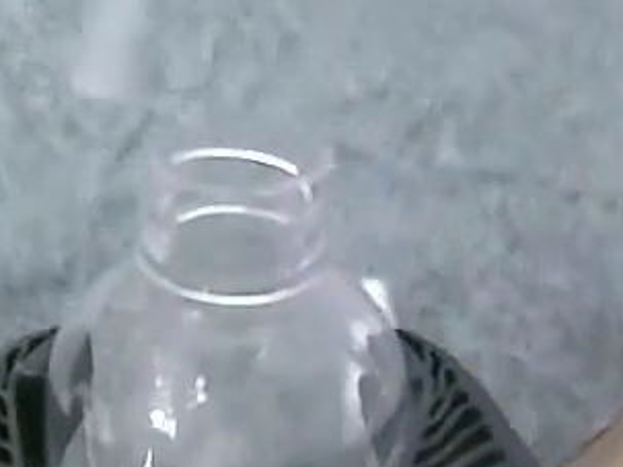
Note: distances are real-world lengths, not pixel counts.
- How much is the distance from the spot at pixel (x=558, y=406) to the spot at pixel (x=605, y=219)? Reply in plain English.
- ~0.069 m
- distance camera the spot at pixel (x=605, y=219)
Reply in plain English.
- I'd say 0.310 m.
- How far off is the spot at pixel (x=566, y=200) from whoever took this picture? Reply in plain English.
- Around 0.310 m.
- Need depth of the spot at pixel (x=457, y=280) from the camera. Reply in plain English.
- Maybe 0.287 m.
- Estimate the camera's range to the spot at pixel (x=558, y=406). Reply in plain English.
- Roughly 0.276 m.
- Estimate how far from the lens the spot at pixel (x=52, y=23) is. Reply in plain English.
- Estimated at 0.293 m.
